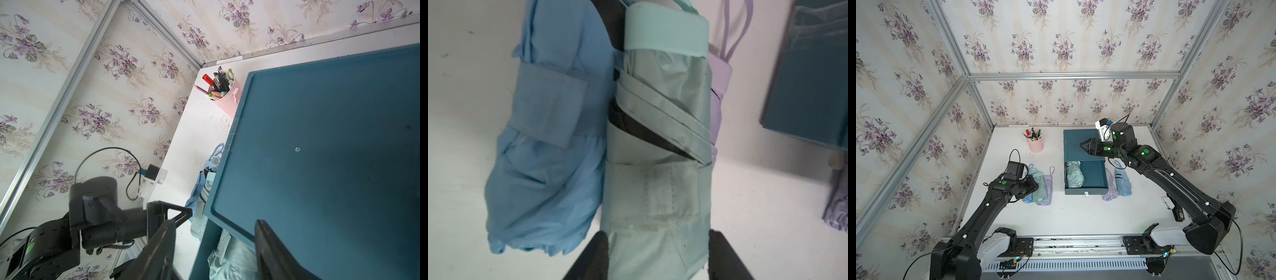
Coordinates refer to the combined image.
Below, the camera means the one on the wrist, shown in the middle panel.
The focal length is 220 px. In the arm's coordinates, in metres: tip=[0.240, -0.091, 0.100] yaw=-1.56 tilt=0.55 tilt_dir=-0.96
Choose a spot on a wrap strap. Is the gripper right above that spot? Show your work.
Wrap strap: pixel (659, 193)
Going straight down, the gripper lands at: (640, 210)
Error right in the picture ≈ 0.010 m
Error up in the picture ≈ 0.008 m
Picture right, in the arm's axes = (cos(yaw), sin(yaw)) = (cos(-1.56), sin(-1.56)) = (0.011, -1.000)
Picture up, in the arm's axes = (-sin(yaw), cos(yaw)) = (1.000, 0.011)
Move = error right · picture right + error up · picture up = 0.010 · (0.011, -1.000) + 0.008 · (1.000, 0.011) = (0.008, -0.010) m
Goal = tip + move = (0.240, -0.091) + (0.008, -0.010) = (0.248, -0.101) m
Length of the move = √(0.008² + (-0.010)²) = 0.013 m
Lined up (within 0.02 m)? 0.013 < 0.02, so yes
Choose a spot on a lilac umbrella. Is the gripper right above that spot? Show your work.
Lilac umbrella: pixel (719, 87)
Going straight down, the gripper lands at: (640, 210)
Error right in the picture ≈ 0.083 m
Error up in the picture ≈ 0.058 m
Picture right, in the arm's axes = (cos(yaw), sin(yaw)) = (cos(-1.56), sin(-1.56)) = (0.011, -1.000)
Picture up, in the arm's axes = (-sin(yaw), cos(yaw)) = (1.000, 0.011)
Move = error right · picture right + error up · picture up = 0.083 · (0.011, -1.000) + 0.058 · (1.000, 0.011) = (0.059, -0.082) m
Goal = tip + move = (0.240, -0.091) + (0.059, -0.082) = (0.299, -0.173) m
Length of the move = √(0.059² + (-0.082)²) = 0.101 m
Lined up (within 0.02 m)? 0.101 ≥ 0.02, so no
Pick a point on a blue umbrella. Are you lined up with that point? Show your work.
Blue umbrella: pixel (553, 128)
Going straight down, the gripper lands at: (640, 210)
Error right in the picture ≈ -0.039 m
Error up in the picture ≈ 0.044 m
Picture right, in the arm's axes = (cos(yaw), sin(yaw)) = (cos(-1.56), sin(-1.56)) = (0.011, -1.000)
Picture up, in the arm's axes = (-sin(yaw), cos(yaw)) = (1.000, 0.011)
Move = error right · picture right + error up · picture up = -0.039 · (0.011, -1.000) + 0.044 · (1.000, 0.011) = (0.044, 0.039) m
Goal = tip + move = (0.240, -0.091) + (0.044, 0.039) = (0.284, -0.052) m
Length of the move = √(0.044² + 0.039²) = 0.059 m
Lined up (within 0.02 m)? 0.059 ≥ 0.02, so no
